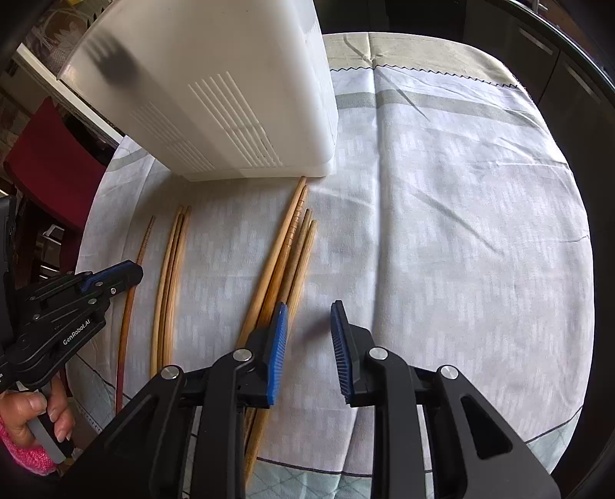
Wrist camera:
point (423,135) observed depth:
5.8 inches
point (237,194)/point (240,300) closer to camera:
point (240,300)
nearer to lens (point (206,221) / point (263,341)):
point (263,341)
